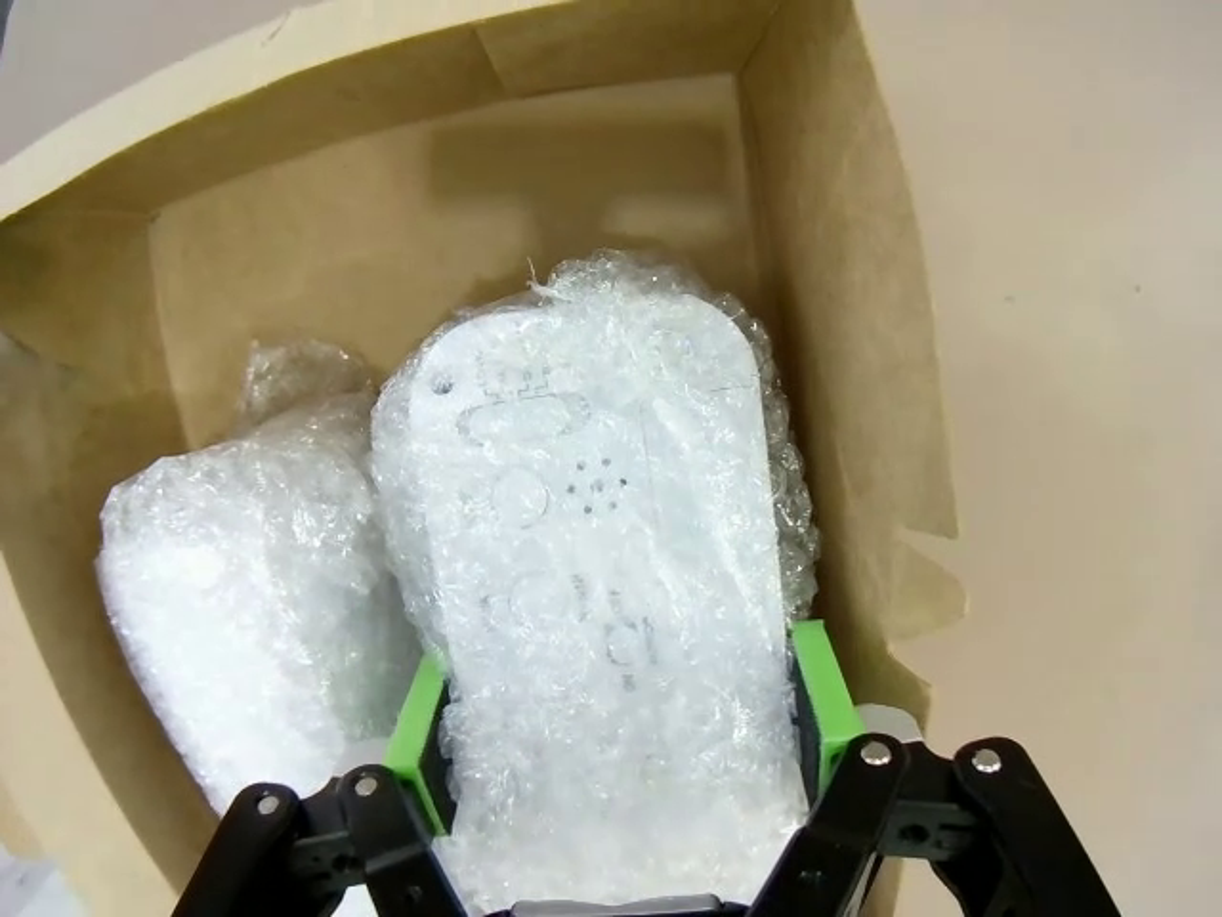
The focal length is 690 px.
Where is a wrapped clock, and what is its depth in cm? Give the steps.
Location: (585, 574)
Endpoints: (403, 587), (781, 575)
Size in pixels = √((781 − 403)² + (587 − 575)²) = 378 px
Real size ≈ 7.0 cm
Depth = focal length × real size ÷ size in pixels = 690 × 7.0 ÷ 378 = 12.8 cm
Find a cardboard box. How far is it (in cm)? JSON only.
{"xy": [842, 323], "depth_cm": 12.8}
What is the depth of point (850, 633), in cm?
14.6
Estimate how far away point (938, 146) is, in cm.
17.0
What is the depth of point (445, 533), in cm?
12.1
